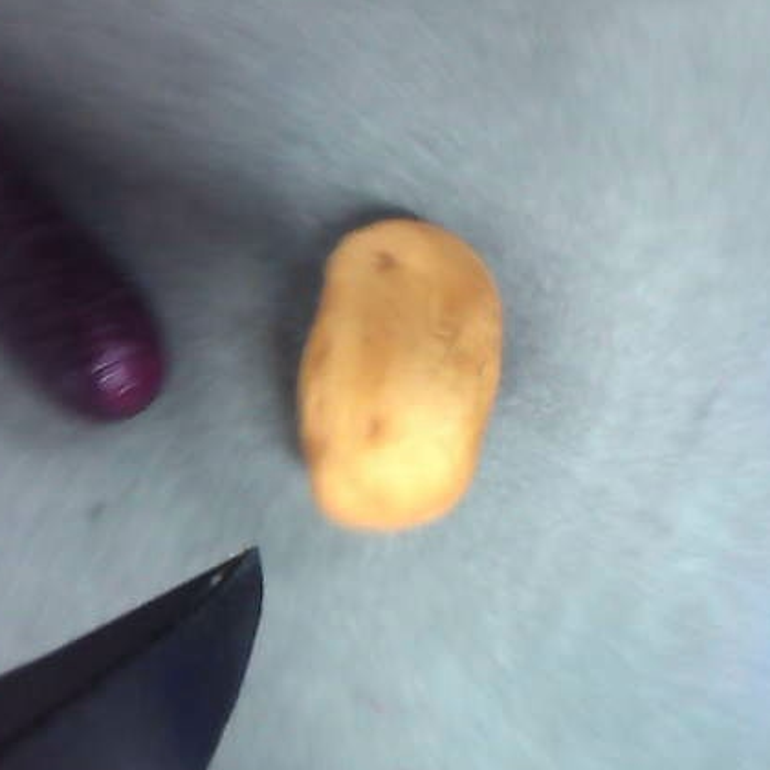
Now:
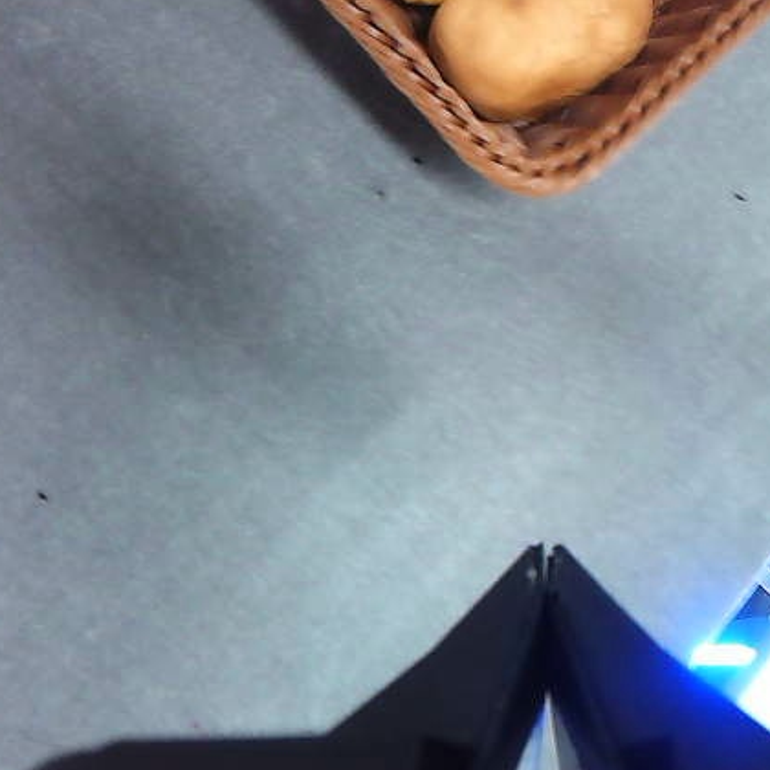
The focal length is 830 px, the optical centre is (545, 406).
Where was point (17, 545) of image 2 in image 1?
[101, 565]
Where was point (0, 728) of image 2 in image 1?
hidden
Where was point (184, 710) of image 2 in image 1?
[353, 684]
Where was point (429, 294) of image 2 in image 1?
[462, 107]
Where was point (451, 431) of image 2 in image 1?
[546, 280]
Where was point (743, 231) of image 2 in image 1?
out of view
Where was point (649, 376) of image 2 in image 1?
out of view
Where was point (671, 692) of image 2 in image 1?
on the gripper
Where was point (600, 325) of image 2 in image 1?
[695, 75]
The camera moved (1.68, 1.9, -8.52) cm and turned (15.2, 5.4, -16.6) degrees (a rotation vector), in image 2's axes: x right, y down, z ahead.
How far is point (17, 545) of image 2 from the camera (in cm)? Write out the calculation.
In image 1: (101, 565)
Lens distortion: small
Without the rotation = (101, 565) rotated by (-15.2, -5.4, 16.6) degrees = (-107, 655)
Shift in x = -107 − 17 = -124 px
Pixels from centre = -107 − 545 = -652 px
Depth = (focal length × move right − pixels from centre × move ahead) ÷ shift = (830 × 1.68 − (-652) × (-8.52)) ÷ (-124) = (1394.4 − 5555.04) ÷ (-124) = -4160.64 ÷ (-124) = 33.6 cm
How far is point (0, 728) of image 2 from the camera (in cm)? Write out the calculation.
In image 1: hidden, so can't triangulate
Estimated depth ≈ 31.8 cm
